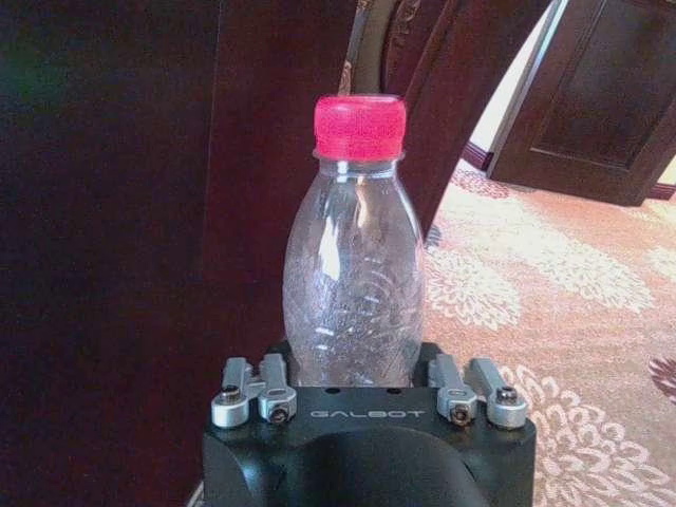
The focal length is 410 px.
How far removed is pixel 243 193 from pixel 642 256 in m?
1.542

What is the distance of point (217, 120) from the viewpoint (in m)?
0.582

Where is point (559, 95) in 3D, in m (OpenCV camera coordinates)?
(0.932, -0.664, 1.695)

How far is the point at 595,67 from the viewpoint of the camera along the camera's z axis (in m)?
1.649

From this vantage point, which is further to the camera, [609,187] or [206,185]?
[609,187]

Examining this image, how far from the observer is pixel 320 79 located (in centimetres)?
59.2

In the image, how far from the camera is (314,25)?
547mm

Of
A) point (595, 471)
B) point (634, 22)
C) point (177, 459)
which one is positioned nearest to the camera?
point (177, 459)

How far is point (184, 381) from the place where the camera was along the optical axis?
0.574 meters

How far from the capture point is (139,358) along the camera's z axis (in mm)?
585

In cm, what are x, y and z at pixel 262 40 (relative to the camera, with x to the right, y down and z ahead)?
(-9.4, -28.4, 54.1)

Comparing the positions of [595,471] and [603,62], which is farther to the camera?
[603,62]

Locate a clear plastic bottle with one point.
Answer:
(354, 285)

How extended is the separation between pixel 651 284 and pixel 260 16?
1.429 meters

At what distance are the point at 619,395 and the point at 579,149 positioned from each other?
4.443ft

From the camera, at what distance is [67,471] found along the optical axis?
0.448 meters

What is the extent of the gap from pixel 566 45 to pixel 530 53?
13.4 centimetres

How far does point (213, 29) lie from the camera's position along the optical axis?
20.38 inches
